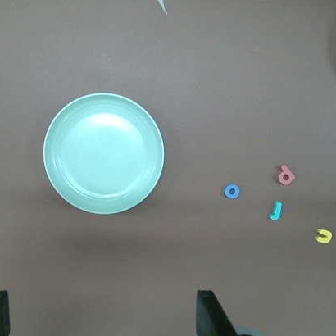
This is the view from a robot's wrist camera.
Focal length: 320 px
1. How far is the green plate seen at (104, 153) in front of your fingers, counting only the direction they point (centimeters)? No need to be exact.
38 cm or so.
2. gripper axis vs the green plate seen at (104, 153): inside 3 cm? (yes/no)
no
